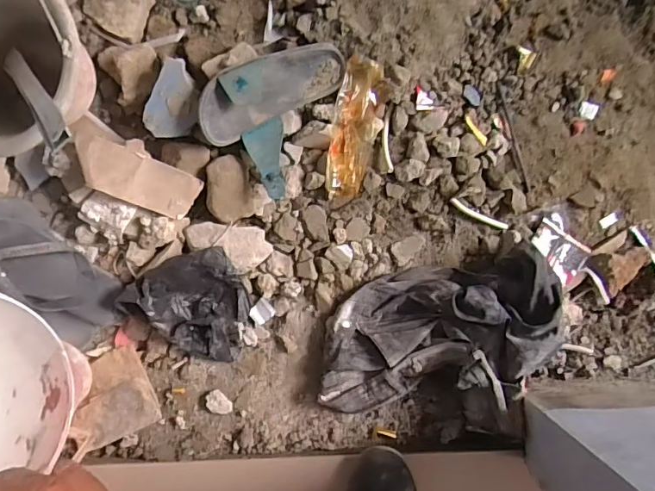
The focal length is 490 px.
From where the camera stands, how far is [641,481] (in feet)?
1.578

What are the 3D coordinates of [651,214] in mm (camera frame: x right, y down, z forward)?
(505, -47, 759)

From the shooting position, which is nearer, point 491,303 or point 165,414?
point 491,303

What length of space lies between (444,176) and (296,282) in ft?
0.971

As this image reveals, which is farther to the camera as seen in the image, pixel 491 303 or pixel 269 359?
pixel 269 359

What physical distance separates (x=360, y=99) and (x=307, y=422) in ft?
1.733

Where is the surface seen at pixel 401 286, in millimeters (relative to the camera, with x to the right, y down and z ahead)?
(117, 65, 774)

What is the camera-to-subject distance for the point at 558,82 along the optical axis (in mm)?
774

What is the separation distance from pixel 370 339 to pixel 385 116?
0.361 m

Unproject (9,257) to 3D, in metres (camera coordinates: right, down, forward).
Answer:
(-0.458, 0.018, 0.705)

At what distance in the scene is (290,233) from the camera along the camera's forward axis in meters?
0.799

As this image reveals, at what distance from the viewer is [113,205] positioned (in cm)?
76.1

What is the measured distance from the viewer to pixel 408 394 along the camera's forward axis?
795mm

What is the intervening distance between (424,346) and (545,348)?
0.562 feet

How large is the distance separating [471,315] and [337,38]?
0.472m

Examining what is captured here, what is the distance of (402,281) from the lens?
0.782m

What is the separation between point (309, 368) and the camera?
0.801 m

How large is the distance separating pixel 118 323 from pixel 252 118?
0.395m

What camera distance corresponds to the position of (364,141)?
2.560 ft

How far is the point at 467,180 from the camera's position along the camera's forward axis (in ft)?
2.587

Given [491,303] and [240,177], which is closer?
[491,303]
